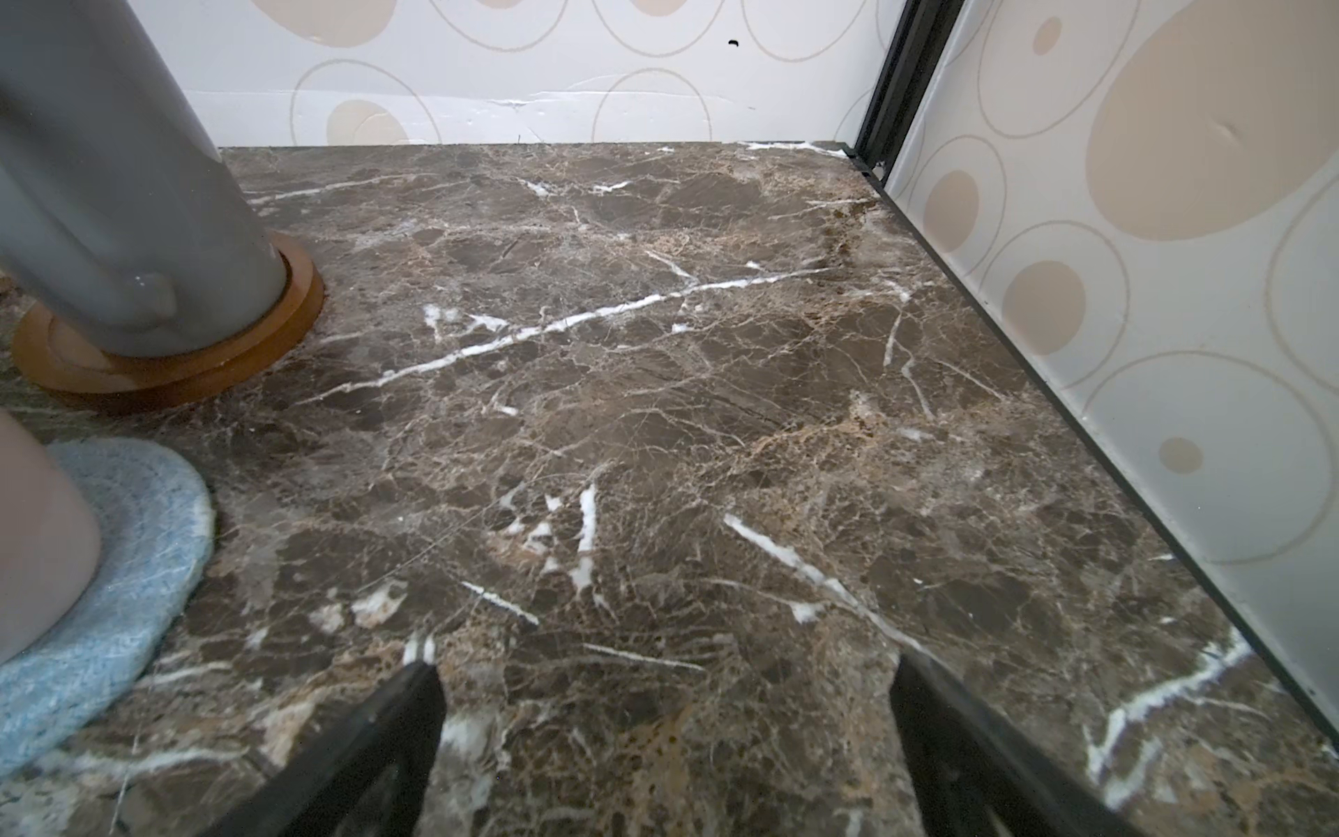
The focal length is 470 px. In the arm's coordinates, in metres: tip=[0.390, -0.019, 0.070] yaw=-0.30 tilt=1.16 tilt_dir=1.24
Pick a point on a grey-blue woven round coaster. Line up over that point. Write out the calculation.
Grey-blue woven round coaster: pixel (123, 579)
Spot straight below the gripper: (651, 732)
Error right in the image ~ -0.167 m
Error up in the image ~ 0.037 m
Image right, in the arm's axes = (cos(yaw), sin(yaw)) = (cos(-0.30), sin(-0.30)) = (0.955, -0.296)
Image up, in the arm's axes = (-sin(yaw), cos(yaw)) = (0.296, 0.955)
Move = error right * image right + error up * image up = -0.167 * (0.955, -0.296) + 0.037 * (0.296, 0.955) = (-0.149, 0.085) m
New position = tip + move = (0.390, -0.019) + (-0.149, 0.085) = (0.241, 0.066) m
Distance to move = sqrt((-0.149)**2 + 0.085**2) = 0.172 m
Already lined up (within 0.02 m)? 0.172 >= 0.02, so no
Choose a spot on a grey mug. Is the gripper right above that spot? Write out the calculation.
Grey mug: pixel (123, 182)
Spot straight below the gripper: (651, 732)
Error right in the image ~ -0.181 m
Error up in the image ~ 0.136 m
Image right, in the arm's axes = (cos(yaw), sin(yaw)) = (cos(-0.30), sin(-0.30)) = (0.955, -0.296)
Image up, in the arm's axes = (-sin(yaw), cos(yaw)) = (0.296, 0.955)
Move = error right * image right + error up * image up = -0.181 * (0.955, -0.296) + 0.136 * (0.296, 0.955) = (-0.133, 0.183) m
New position = tip + move = (0.390, -0.019) + (-0.133, 0.183) = (0.257, 0.164) m
Distance to move = sqrt((-0.133)**2 + 0.183**2) = 0.226 m
Lined up (within 0.02 m)? 0.226 >= 0.02, so no
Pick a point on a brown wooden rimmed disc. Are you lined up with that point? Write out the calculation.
Brown wooden rimmed disc: pixel (182, 367)
Spot straight below the gripper: (651, 732)
Error right in the image ~ -0.195 m
Error up in the image ~ 0.117 m
Image right, in the arm's axes = (cos(yaw), sin(yaw)) = (cos(-0.30), sin(-0.30)) = (0.955, -0.296)
Image up, in the arm's axes = (-sin(yaw), cos(yaw)) = (0.296, 0.955)
Move = error right * image right + error up * image up = -0.195 * (0.955, -0.296) + 0.117 * (0.296, 0.955) = (-0.152, 0.169) m
New position = tip + move = (0.390, -0.019) + (-0.152, 0.169) = (0.238, 0.150) m
Distance to move = sqrt((-0.152)**2 + 0.169**2) = 0.227 m
Lined up (within 0.02 m)? 0.227 >= 0.02, so no
